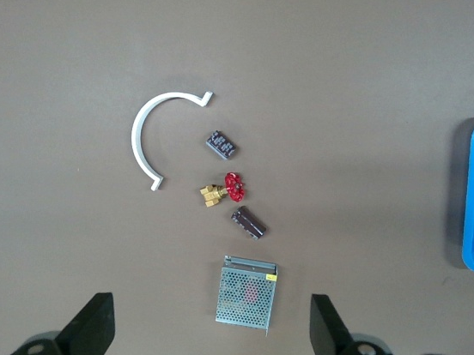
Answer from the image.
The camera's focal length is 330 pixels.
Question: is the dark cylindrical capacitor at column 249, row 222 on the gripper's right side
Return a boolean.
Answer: true

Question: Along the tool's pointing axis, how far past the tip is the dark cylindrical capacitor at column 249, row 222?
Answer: About 42.4 centimetres along the axis.

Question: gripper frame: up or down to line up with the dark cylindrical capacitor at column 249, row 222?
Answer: It's down.

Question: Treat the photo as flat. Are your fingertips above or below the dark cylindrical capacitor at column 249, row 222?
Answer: The fingertips appear below the dark cylindrical capacitor at column 249, row 222 in the photo.

